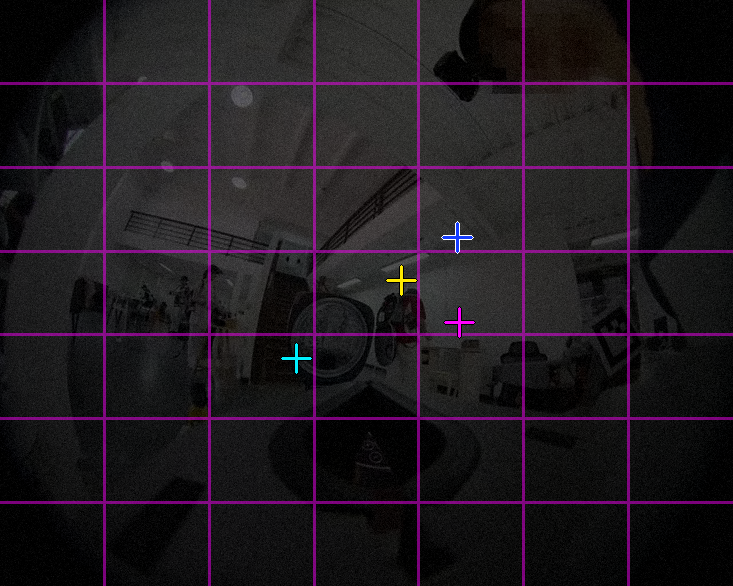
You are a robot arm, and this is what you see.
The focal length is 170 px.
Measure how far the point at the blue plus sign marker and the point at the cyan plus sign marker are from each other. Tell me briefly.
About 10.3 feet, straight-line.

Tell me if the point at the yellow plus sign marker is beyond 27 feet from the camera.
no

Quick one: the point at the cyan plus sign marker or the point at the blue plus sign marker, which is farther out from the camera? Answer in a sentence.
The point at the blue plus sign marker lies farther out.

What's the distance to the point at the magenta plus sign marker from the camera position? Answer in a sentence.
It's about 8.4 feet away.

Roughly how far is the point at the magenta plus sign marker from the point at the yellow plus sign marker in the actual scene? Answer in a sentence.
It's about 5.6 feet.

